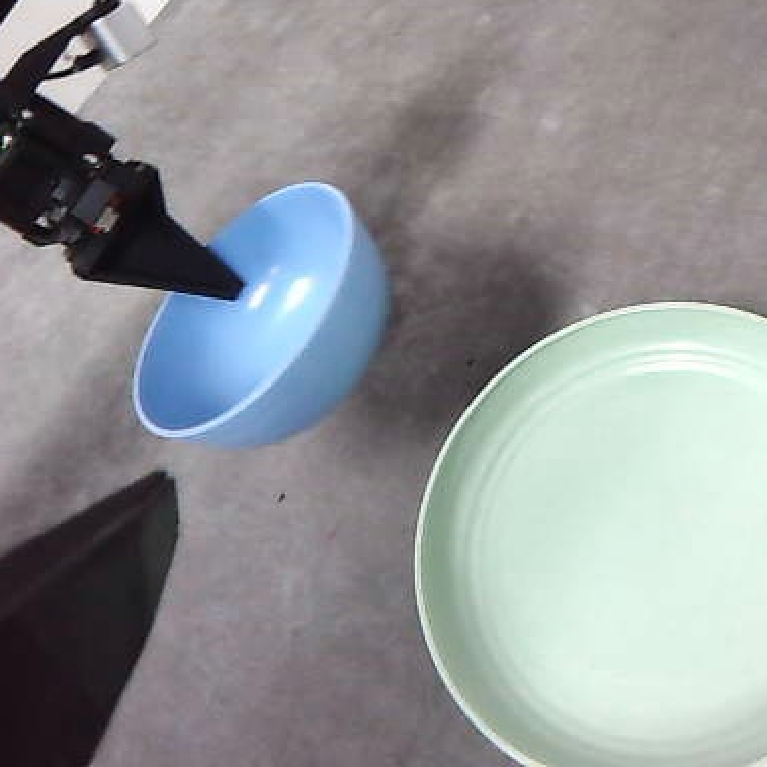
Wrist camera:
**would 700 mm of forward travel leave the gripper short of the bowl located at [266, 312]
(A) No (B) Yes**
A

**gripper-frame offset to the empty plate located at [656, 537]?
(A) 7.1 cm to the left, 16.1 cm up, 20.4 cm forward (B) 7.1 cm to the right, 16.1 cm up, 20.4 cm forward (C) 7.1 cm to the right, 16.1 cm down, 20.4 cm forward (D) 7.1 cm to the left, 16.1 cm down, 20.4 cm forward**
C

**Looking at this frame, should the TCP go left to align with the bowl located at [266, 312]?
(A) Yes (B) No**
A

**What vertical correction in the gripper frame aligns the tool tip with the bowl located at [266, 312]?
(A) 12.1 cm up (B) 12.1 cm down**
B

